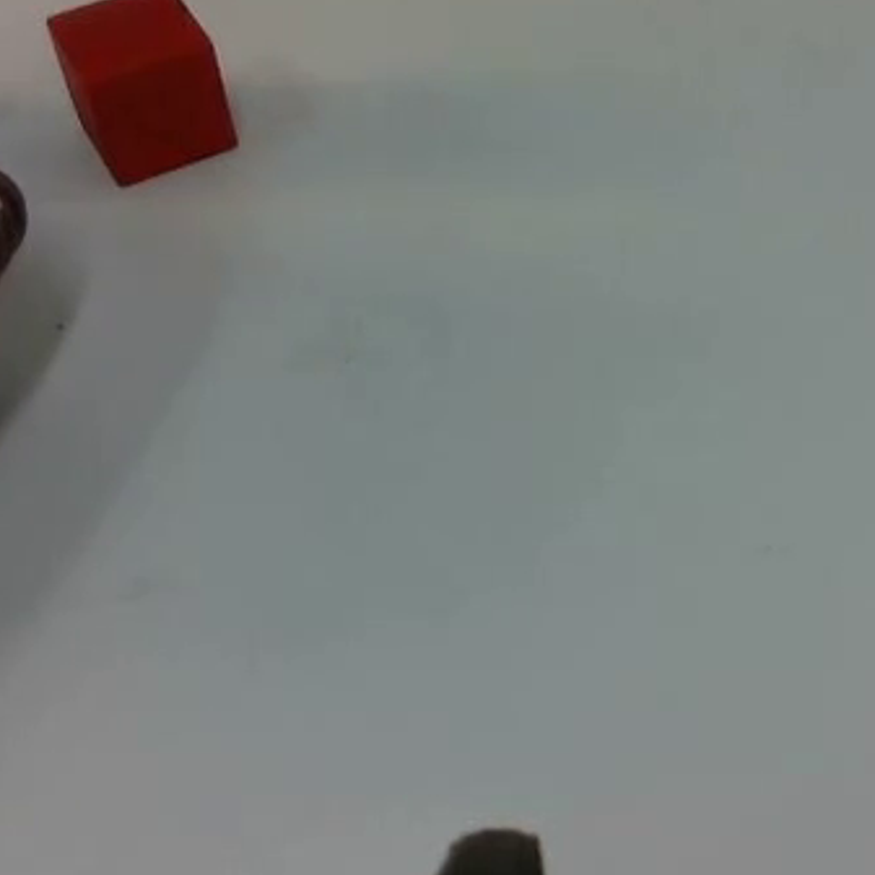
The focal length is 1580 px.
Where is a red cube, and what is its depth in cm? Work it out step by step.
Position in the image: (138, 61)
Edges: (76, 105), (217, 58)
Apparent size = √((217 - 76)² + (105 - 58)²) = 149 px
Real size ≈ 5.4 cm
Depth = focal length × real size / apparent size = 1580 × 5.4 / 149 = 57.3 cm
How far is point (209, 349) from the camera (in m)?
0.552
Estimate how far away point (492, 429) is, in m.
0.524
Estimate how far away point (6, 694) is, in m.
0.461
